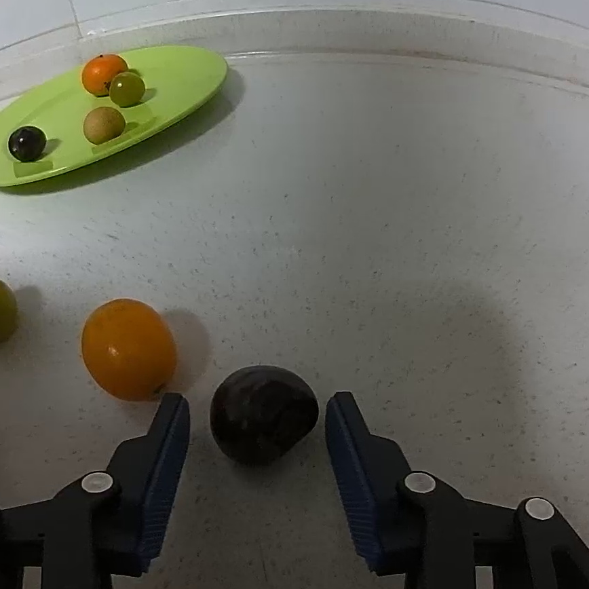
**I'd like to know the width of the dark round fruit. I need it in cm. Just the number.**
3.0

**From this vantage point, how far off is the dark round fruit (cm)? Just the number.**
10.7

